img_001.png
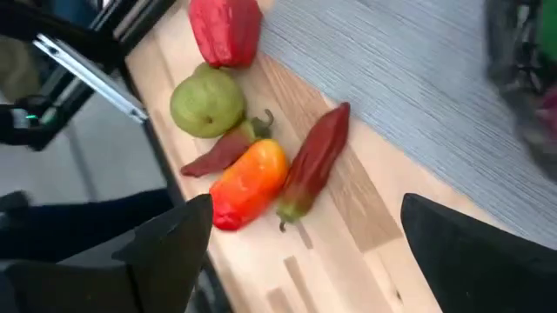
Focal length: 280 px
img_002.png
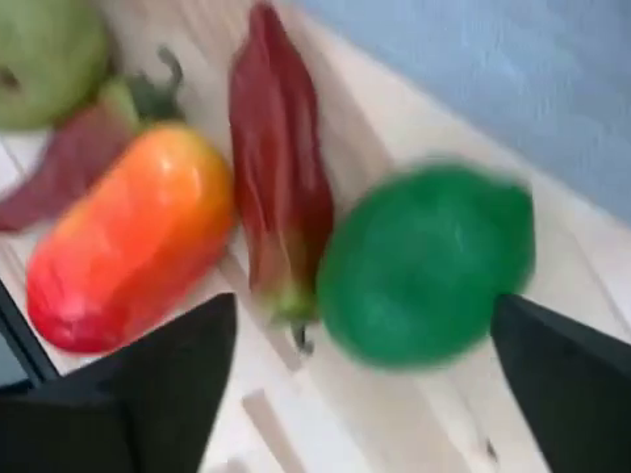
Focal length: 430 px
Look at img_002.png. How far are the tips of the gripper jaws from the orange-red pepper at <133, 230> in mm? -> 109
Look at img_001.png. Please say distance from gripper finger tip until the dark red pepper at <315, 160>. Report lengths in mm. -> 170
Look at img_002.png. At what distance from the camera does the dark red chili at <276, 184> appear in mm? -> 170
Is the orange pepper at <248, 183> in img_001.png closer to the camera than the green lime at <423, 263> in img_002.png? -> No
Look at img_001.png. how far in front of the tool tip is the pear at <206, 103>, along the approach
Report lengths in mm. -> 212
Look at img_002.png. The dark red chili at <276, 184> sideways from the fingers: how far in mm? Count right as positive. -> -29
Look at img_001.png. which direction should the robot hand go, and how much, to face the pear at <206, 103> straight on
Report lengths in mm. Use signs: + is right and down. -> [-90, -3]
